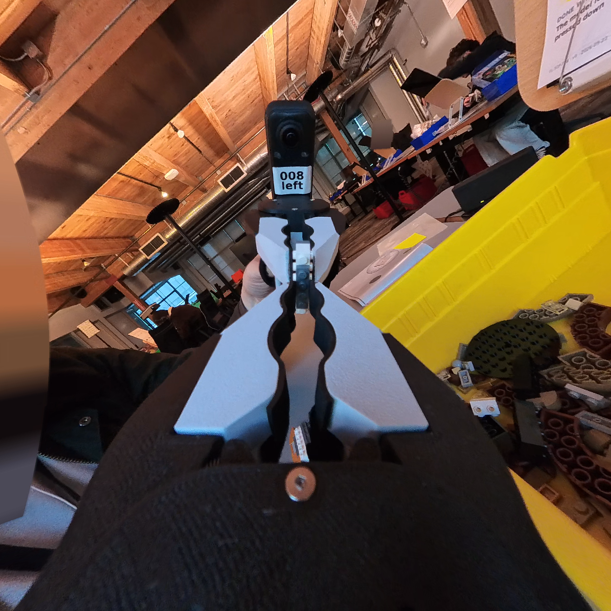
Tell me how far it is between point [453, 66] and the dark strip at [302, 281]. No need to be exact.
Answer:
About 285 cm
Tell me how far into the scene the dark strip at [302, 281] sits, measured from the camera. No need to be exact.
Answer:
About 14 cm
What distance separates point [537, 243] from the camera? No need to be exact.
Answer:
About 24 cm
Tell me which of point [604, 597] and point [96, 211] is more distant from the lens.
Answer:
Point [96, 211]
